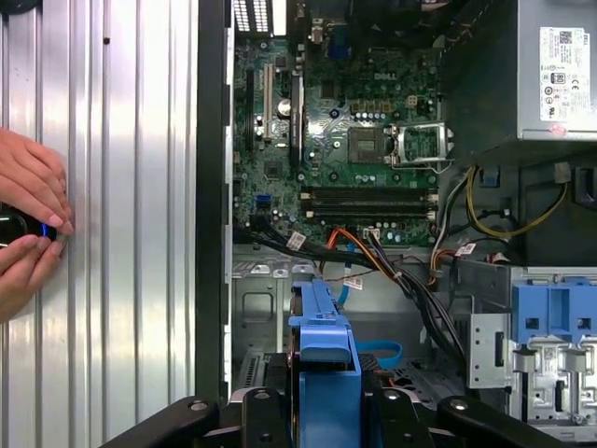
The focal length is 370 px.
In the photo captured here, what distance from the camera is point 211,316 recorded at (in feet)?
0.910

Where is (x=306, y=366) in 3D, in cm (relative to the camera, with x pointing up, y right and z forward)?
(-4.9, 0.3, 13.2)

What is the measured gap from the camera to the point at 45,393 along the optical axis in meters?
0.445

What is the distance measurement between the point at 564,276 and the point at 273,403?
0.970 ft

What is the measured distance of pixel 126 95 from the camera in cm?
45.0

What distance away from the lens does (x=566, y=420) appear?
0.998 feet

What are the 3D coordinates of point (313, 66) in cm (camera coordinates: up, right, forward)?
(19.4, 2.0, 43.9)

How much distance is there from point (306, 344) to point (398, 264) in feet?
1.114

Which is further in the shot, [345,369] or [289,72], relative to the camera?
[289,72]

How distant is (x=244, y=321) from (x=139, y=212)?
0.608 feet

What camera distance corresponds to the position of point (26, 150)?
42.0cm

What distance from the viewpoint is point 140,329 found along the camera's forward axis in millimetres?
452

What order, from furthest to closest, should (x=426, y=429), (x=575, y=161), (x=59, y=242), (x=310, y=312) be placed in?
(x=59, y=242), (x=575, y=161), (x=310, y=312), (x=426, y=429)

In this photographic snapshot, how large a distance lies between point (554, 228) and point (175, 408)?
421mm

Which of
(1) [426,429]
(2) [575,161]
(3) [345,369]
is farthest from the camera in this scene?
(2) [575,161]

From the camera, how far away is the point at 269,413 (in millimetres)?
100

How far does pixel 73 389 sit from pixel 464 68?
58.7cm

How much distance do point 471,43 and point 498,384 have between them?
329 millimetres

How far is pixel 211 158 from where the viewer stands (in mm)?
278

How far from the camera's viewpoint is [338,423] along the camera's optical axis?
0.124 m

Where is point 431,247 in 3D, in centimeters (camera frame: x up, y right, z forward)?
(-2.2, 16.4, 45.0)

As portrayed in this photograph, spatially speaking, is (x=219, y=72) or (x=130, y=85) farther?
(x=130, y=85)

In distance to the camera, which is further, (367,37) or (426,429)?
(367,37)
